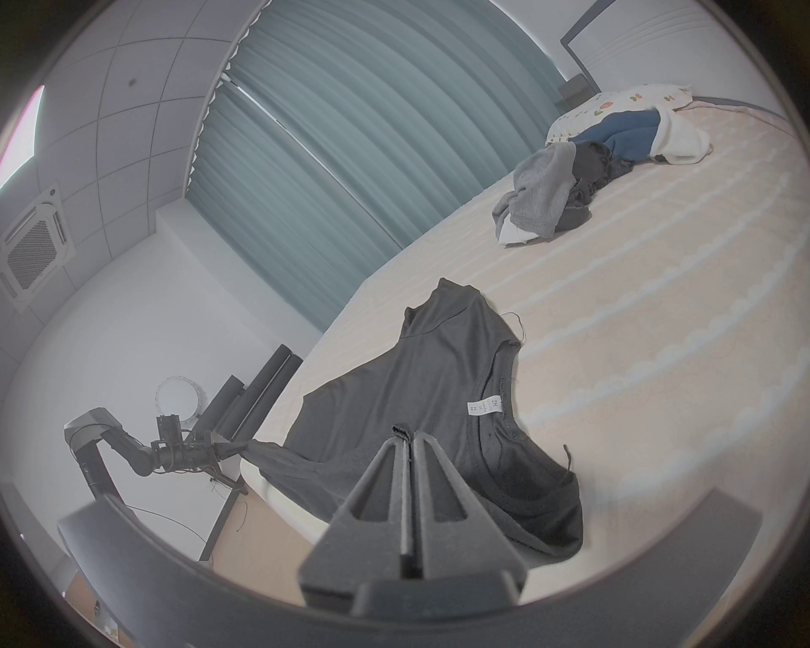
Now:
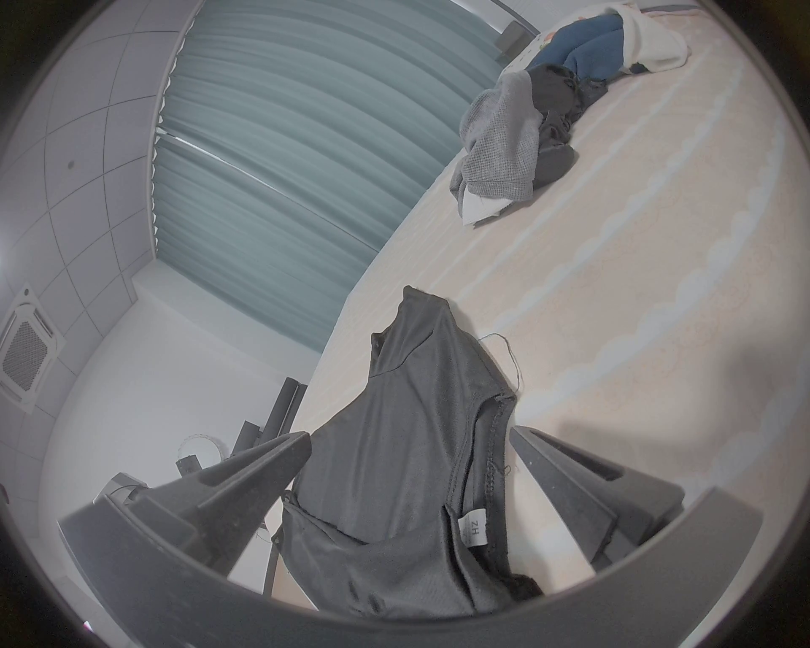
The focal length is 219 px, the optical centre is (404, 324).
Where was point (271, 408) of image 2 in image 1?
[259, 369]
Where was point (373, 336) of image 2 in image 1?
[407, 309]
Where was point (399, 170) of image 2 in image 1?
[442, 179]
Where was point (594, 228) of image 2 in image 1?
[584, 264]
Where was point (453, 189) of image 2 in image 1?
[495, 214]
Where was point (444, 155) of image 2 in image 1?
[485, 177]
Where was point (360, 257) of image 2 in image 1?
[382, 249]
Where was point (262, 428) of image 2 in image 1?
[246, 386]
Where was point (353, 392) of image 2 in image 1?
[379, 351]
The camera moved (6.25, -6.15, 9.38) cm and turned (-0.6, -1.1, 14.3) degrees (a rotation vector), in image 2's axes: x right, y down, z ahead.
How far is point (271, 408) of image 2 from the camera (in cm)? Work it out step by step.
Same point in image 1: (259, 369)
Lens distortion: too large to triangulate
Estimated depth ≈ 211.4 cm
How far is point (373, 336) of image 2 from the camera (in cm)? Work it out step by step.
Same point in image 1: (407, 309)
Lens distortion: small
Corrected for the turn = (407, 309) rotated by (0.6, 1.1, -14.3) degrees = (407, 306)
Parallax in x = 407 - 373 = 34 px
Pixels from centre = 407 - 404 = 3 px
Depth = (focal length × move right - pixels from centre × move ahead) / parallax = (219 × 6.25 - 3 × 9.38) / 34 = (1368.75 - 28.14) / 34 = 1340.61 / 34 = 39.4 cm
